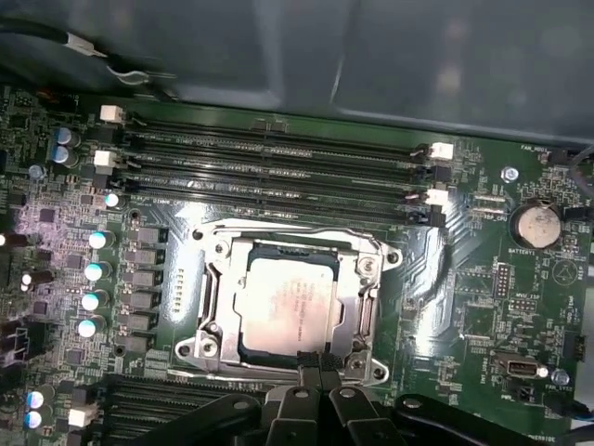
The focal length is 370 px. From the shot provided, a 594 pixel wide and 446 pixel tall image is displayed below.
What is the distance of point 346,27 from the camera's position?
105 mm

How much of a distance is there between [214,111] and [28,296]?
0.428 ft

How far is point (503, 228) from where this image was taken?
18.0cm

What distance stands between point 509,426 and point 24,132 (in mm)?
281

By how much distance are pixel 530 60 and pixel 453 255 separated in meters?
0.095

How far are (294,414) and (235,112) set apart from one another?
0.448 feet

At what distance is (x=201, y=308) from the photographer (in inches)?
6.89

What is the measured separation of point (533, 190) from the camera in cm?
18.0

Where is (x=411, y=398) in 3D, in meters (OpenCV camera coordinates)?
(0.035, 0.052, 0.112)

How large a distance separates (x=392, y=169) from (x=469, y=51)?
72mm

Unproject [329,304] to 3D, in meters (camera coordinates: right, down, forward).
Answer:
(0.015, 0.036, 0.171)

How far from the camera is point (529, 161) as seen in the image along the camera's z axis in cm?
18.0

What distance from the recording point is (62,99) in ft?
0.595

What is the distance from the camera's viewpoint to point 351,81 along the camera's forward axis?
14.1 cm

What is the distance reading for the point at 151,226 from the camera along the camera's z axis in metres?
0.180

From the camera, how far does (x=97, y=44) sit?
13.9cm

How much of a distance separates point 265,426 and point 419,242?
0.113m

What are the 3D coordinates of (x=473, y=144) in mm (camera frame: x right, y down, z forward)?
(87, -41, 180)
